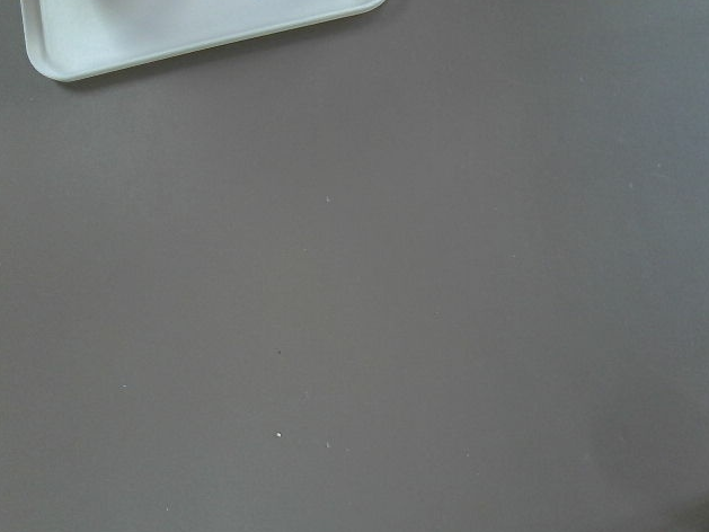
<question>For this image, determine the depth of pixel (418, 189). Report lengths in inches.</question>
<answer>15.5 inches.</answer>
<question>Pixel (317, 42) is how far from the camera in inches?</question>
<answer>16.2 inches.</answer>
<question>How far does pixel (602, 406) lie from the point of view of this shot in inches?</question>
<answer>14.6 inches.</answer>
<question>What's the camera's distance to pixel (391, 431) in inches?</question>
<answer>15.0 inches.</answer>
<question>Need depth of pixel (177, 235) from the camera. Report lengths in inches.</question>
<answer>16.0 inches.</answer>
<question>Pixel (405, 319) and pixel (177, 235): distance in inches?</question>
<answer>7.4 inches.</answer>
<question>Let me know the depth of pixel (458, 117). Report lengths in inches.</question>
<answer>15.6 inches.</answer>
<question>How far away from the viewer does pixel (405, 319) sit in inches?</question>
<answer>15.2 inches.</answer>
